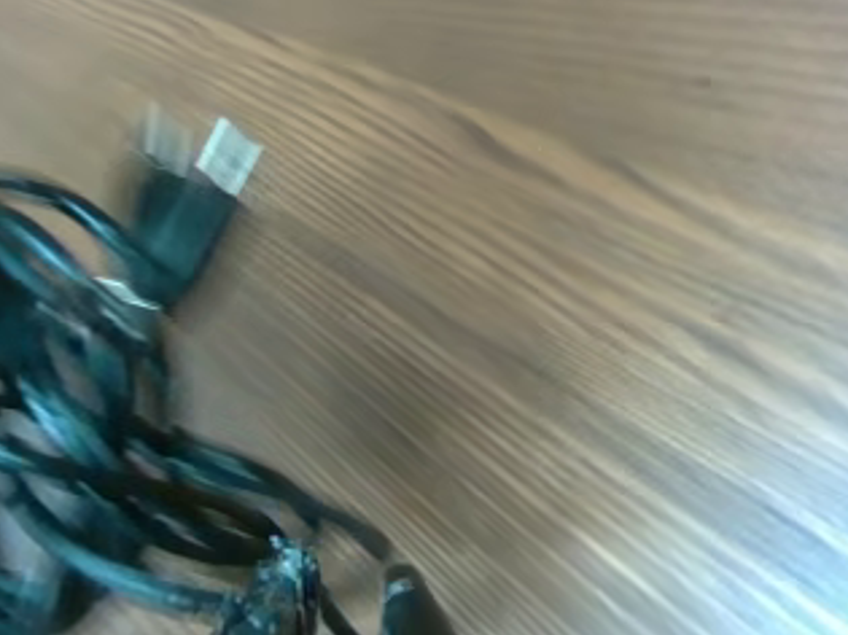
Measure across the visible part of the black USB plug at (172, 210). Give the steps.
Physical span ≈ 2.0 cm
Edges: (134, 204), (229, 221)
Apparent span = √((229 − 134)² + (221 − 204)²) = 97 px
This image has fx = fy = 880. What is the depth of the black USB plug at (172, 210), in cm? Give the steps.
Distance = focal length × physical span / apparent span = 880 × 2.0 / 97 = 18.1 cm
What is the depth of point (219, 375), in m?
0.36
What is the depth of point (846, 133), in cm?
24.3
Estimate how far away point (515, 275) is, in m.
0.29
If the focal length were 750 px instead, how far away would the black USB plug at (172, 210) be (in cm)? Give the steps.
Distance = focal length × physical span / apparent span = 750 × 2.0 / 97 = 15.5 cm
